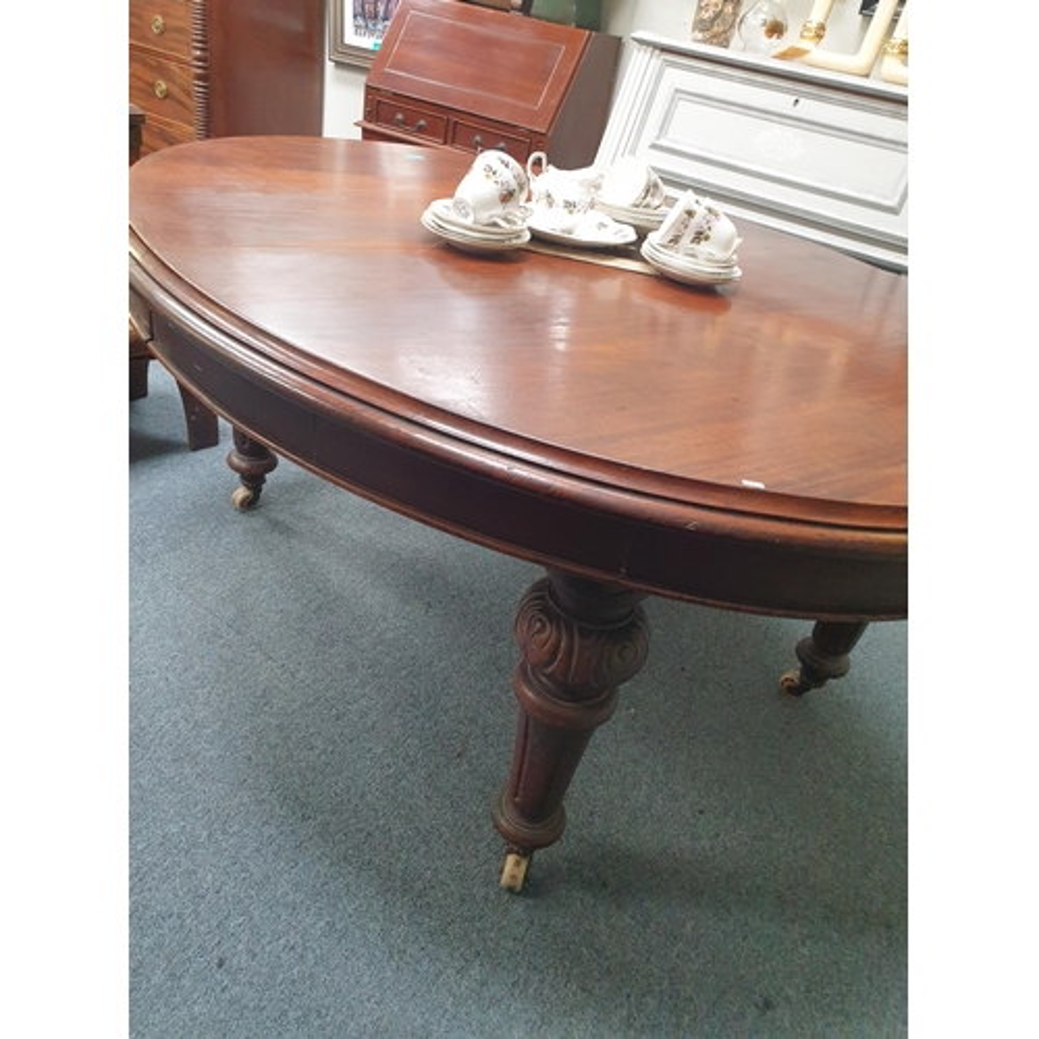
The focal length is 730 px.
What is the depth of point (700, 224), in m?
0.90
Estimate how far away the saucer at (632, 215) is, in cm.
105.8
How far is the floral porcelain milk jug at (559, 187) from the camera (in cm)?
98.3
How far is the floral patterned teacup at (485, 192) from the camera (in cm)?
83.0
